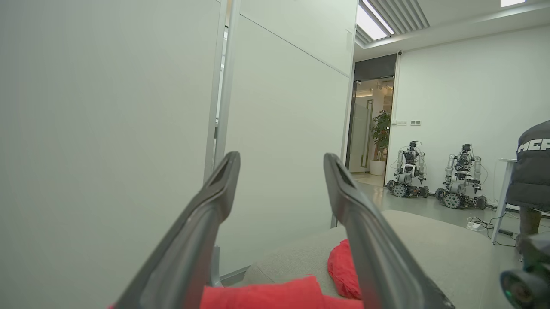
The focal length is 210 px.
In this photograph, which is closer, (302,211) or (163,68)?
(163,68)

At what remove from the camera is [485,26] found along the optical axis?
2871 mm

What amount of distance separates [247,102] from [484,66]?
4.111 m

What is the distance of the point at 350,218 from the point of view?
0.075 m

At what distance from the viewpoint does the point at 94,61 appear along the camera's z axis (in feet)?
1.874

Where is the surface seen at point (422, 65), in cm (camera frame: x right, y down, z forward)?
(266.0, -150.5, 371.6)

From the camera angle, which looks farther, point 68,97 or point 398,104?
point 398,104

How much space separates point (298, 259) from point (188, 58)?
0.776m

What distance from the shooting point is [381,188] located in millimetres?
3914

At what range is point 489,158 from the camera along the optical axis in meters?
2.981

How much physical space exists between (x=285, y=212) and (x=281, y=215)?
0.116 ft

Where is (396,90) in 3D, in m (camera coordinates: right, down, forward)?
(2.355, -1.134, 4.045)

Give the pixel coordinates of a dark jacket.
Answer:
(532, 171)

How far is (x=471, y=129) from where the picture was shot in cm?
316.6

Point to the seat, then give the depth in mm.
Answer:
(429, 240), 830 mm

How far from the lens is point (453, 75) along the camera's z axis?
3.375 meters

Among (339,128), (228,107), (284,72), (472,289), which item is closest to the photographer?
(472,289)

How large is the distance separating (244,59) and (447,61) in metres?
4.094

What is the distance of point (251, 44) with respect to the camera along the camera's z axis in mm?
938
